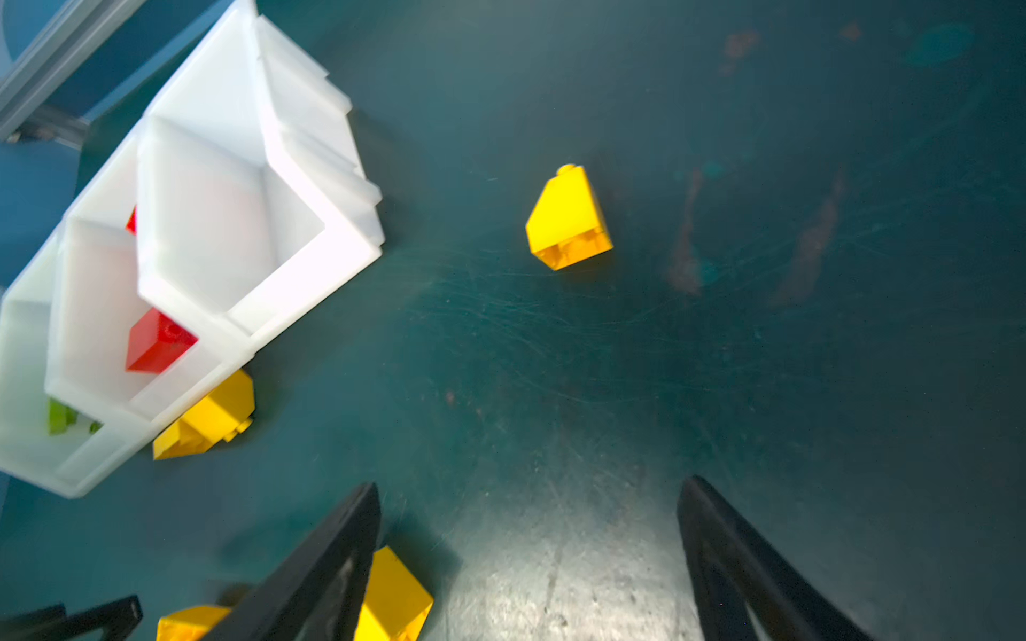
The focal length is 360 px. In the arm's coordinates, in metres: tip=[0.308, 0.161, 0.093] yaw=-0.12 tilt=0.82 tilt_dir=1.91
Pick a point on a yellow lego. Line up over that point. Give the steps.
Yellow lego: pixel (568, 234)
Going straight down, the gripper lands at: (584, 456)
Gap right in the picture ≈ 0.005 m (as if seen from straight overhead; perspective puts the point's pixel left of the landing spot)
Gap up in the picture ≈ 0.088 m
Picture right, in the arm's axes = (cos(yaw), sin(yaw)) = (cos(-0.12), sin(-0.12)) = (0.993, -0.120)
Picture up, in the arm's axes = (-sin(yaw), cos(yaw)) = (0.120, 0.993)
Move = gap right × picture right + gap up × picture up = 0.005 × (0.993, -0.120) + 0.088 × (0.120, 0.993) = (0.016, 0.087) m
New position = tip + move = (0.308, 0.161) + (0.016, 0.087) = (0.324, 0.248) m
Length of the move = √(0.016² + 0.087²) = 0.088 m
Lined up already (within 0.02 m)? 0.088 ≥ 0.02, so no
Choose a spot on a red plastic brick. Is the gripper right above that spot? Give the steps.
Red plastic brick: pixel (158, 339)
Going straight down, the gripper lands at: (584, 456)
Gap right in the picture ≈ -0.269 m
Gap up in the picture ≈ 0.059 m
Picture right, in the arm's axes = (cos(yaw), sin(yaw)) = (cos(-0.12), sin(-0.12)) = (0.993, -0.120)
Picture up, in the arm's axes = (-sin(yaw), cos(yaw)) = (0.120, 0.993)
Move = gap right × picture right + gap up × picture up = -0.269 × (0.993, -0.120) + 0.059 × (0.120, 0.993) = (-0.260, 0.091) m
New position = tip + move = (0.308, 0.161) + (-0.260, 0.091) = (0.048, 0.252) m
Length of the move = √((-0.260)² + 0.091²) = 0.275 m
Lined up (within 0.02 m)? 0.275 ≥ 0.02, so no
